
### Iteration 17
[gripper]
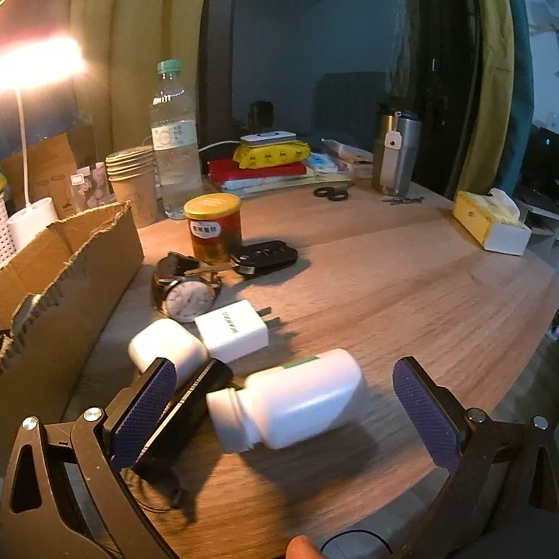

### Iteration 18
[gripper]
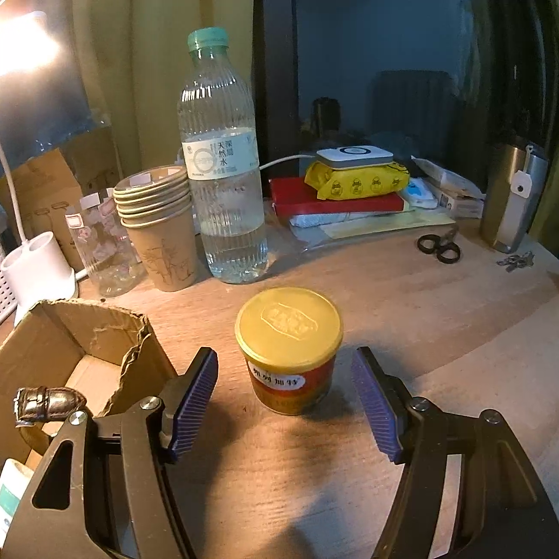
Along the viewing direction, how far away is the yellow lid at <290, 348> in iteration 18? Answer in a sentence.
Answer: The camera sees the yellow lid at <290, 348> in iteration 18 at a depth of 12.3 centimetres.
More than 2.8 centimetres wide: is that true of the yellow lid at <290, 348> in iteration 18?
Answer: yep
